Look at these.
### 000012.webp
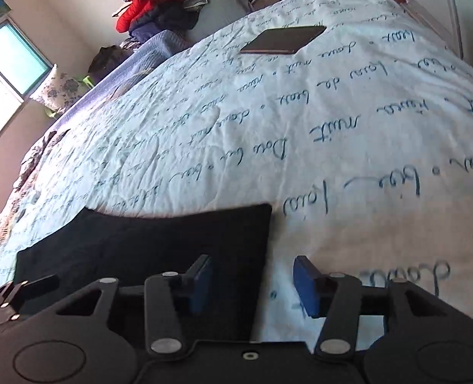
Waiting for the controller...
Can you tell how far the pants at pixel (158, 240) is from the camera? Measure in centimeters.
24.4 centimeters
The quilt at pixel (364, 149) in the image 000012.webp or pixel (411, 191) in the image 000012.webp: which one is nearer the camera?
pixel (411, 191) in the image 000012.webp
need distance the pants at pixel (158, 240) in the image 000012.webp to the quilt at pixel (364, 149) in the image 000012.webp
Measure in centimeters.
18.4 centimeters
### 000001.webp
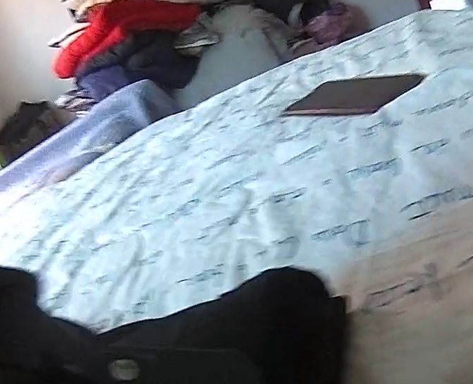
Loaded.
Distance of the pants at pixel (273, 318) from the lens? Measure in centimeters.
20.5 centimeters
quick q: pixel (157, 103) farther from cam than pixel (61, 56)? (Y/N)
N
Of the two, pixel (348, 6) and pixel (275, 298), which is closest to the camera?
pixel (275, 298)
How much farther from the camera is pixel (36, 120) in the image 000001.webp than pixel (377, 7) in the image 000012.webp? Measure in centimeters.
280.6 centimeters
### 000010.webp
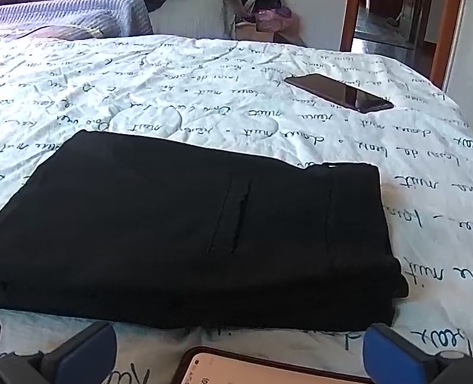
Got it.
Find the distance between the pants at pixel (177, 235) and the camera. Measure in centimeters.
28.8 centimeters
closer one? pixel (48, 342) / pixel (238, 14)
pixel (48, 342)
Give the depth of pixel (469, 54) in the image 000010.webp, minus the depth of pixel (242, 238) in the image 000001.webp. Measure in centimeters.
99.4 centimeters
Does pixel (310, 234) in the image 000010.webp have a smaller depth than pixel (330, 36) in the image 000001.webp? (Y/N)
Y
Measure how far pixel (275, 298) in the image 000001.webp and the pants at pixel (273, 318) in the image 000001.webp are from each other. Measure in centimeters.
1.0 centimeters
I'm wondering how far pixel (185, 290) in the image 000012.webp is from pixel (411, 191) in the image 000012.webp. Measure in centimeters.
13.5 centimeters
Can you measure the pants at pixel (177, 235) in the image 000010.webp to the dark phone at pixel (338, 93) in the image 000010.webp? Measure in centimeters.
41.0 centimeters
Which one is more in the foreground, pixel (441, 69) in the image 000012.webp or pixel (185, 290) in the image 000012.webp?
pixel (185, 290) in the image 000012.webp
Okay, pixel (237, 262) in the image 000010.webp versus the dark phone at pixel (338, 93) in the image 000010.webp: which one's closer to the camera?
pixel (237, 262) in the image 000010.webp
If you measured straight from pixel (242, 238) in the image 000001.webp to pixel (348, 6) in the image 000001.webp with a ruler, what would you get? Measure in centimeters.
243.7 centimeters
